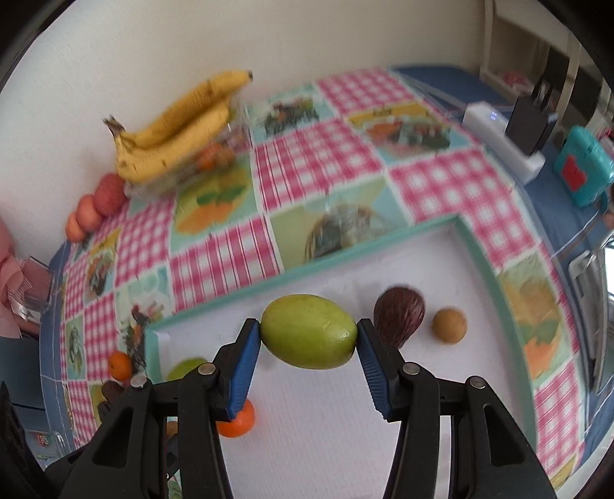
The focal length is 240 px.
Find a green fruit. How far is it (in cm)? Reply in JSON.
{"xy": [307, 331], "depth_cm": 10.4}
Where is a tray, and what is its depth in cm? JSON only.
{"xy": [318, 437], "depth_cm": 14.1}
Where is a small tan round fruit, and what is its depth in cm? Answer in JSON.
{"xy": [448, 324], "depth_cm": 13.2}
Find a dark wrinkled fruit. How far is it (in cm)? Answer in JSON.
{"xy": [399, 307], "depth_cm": 13.7}
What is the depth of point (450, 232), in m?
0.17
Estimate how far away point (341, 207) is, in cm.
20.2
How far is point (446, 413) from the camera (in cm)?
6.2
